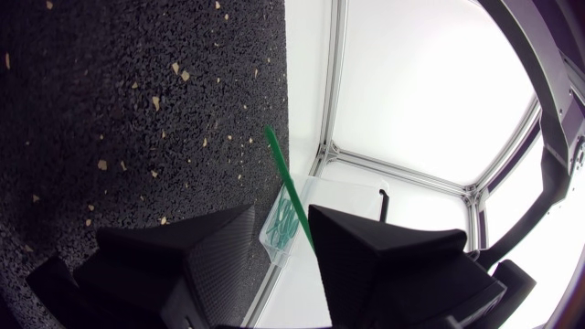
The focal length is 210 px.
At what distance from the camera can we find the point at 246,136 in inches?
7.36

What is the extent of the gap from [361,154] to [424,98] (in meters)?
0.351

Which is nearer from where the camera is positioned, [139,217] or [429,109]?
[139,217]

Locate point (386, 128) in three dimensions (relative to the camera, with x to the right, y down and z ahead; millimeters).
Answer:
(365, -92, 675)

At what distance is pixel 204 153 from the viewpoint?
0.439 ft

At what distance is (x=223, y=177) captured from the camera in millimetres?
167

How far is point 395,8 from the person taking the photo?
387 millimetres

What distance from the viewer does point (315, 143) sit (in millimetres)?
710

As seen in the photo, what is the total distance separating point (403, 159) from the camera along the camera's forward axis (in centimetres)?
73.4

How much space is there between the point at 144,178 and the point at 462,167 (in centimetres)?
97.0

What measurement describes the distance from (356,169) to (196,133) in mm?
779

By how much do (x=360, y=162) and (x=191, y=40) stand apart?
0.791m

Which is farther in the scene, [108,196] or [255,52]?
[255,52]

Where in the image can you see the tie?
[288, 183]

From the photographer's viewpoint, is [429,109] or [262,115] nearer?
[262,115]

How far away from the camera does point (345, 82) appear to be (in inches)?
24.35

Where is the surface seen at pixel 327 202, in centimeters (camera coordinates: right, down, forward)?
(7.1, 7.8, 32.7)

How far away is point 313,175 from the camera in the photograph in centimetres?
75.5
